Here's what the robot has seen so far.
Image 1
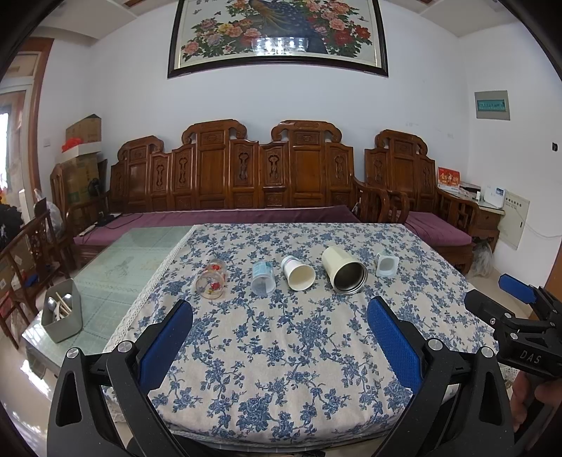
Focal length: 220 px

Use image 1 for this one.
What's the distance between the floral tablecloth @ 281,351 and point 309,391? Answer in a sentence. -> Point 309,391 lies at a distance from the floral tablecloth @ 281,351 of about 9.7 cm.
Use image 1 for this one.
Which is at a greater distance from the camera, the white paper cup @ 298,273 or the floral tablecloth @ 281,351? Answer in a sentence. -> Of the two, the white paper cup @ 298,273 and the floral tablecloth @ 281,351, the farther is the white paper cup.
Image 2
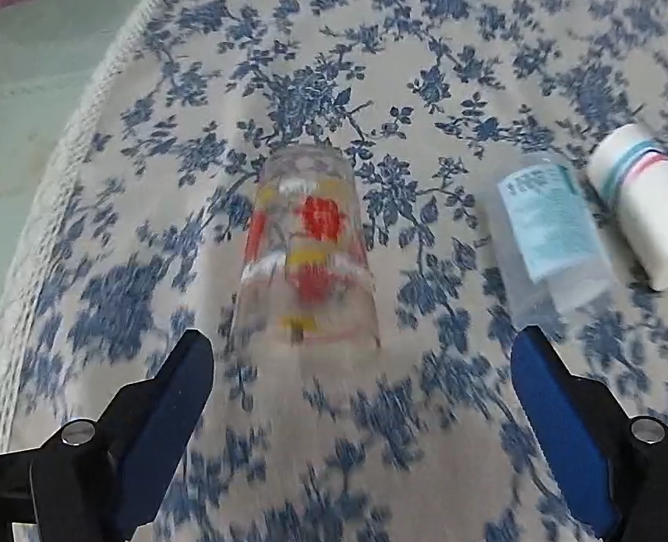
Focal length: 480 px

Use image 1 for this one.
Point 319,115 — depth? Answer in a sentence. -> The image puts point 319,115 at a depth of 143.8 cm.
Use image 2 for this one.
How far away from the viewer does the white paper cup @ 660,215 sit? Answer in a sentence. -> Seen from the camera, the white paper cup @ 660,215 lies at a depth of 21.2 cm.
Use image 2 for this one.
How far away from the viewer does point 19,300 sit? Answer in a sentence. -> The z-distance from the camera to point 19,300 is 26.7 cm.
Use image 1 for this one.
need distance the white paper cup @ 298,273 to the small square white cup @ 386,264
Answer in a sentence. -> As the crow flies, the white paper cup @ 298,273 to the small square white cup @ 386,264 is 26.5 cm.
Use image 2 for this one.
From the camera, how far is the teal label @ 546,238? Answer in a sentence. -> From where the picture was taken, the teal label @ 546,238 is about 20.9 cm away.
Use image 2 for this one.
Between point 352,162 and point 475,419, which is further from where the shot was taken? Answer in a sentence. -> Comparing how far point 475,419 and point 352,162 are from the camera, the farther is point 352,162.
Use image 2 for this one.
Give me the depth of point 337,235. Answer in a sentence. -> Point 337,235 sits 21.3 cm from the camera.
